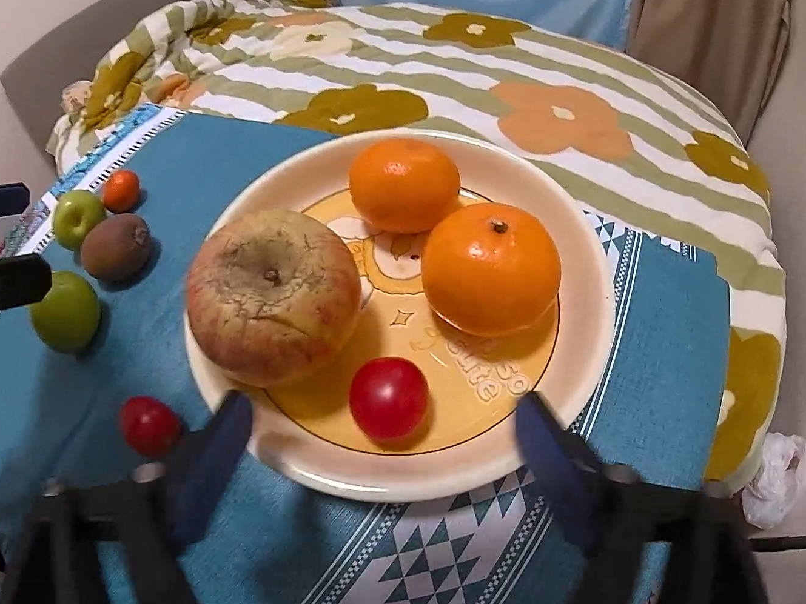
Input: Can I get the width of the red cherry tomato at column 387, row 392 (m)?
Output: 0.029 meters wide.
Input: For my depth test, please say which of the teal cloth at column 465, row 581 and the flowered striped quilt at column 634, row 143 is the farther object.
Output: the flowered striped quilt
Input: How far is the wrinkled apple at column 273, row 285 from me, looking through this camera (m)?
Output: 0.122 meters from the camera.
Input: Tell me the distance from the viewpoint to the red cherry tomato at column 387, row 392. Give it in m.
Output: Somewhere near 0.127 meters.
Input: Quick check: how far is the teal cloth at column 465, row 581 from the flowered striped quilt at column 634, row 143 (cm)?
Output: Somewhere around 70.1 centimeters.
